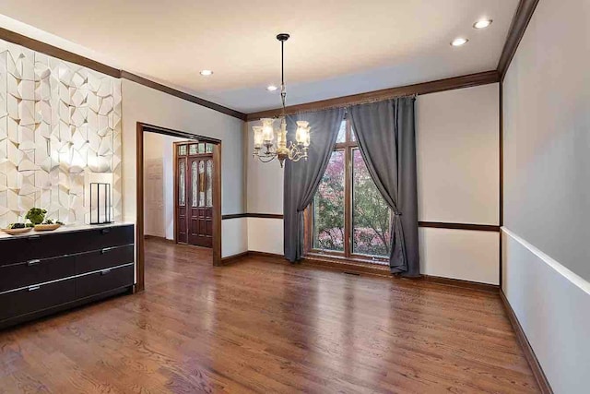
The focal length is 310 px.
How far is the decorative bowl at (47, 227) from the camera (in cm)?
319.7
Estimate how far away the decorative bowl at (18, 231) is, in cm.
296.9
